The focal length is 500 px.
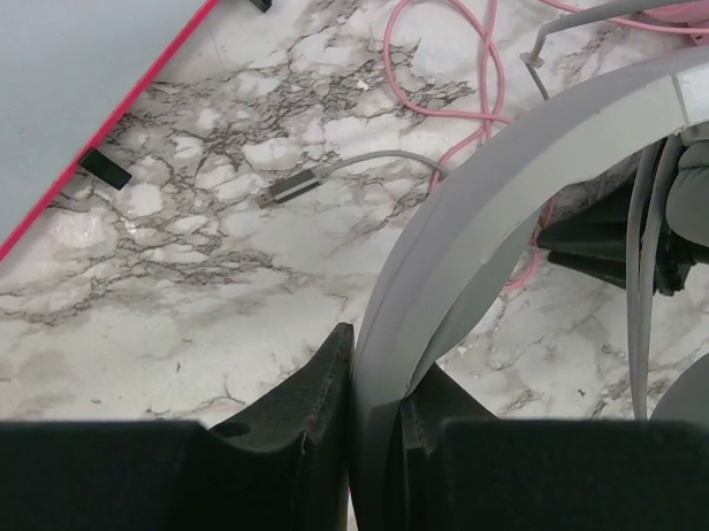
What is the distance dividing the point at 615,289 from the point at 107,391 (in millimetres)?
421

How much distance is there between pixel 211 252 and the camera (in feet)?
1.177

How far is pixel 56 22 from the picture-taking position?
268 millimetres

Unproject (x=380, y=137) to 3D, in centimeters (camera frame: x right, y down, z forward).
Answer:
(2.0, -9.7, 37.7)

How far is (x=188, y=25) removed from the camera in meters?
0.316

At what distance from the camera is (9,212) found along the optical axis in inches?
11.87

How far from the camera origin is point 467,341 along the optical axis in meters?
0.409

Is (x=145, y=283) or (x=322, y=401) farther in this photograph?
(x=145, y=283)

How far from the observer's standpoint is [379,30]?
14.54 inches

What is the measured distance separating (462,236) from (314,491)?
0.151ft

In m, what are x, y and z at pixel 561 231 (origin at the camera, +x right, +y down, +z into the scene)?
(0.166, -0.027, 0.385)

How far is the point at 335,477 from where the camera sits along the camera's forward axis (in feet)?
0.294

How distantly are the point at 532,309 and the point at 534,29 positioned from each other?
0.234 metres

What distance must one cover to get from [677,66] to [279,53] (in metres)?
0.317

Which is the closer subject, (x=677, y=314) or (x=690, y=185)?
(x=690, y=185)

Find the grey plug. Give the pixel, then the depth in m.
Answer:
(296, 185), 0.367 m

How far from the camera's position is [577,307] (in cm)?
42.9

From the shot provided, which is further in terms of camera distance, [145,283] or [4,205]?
[145,283]
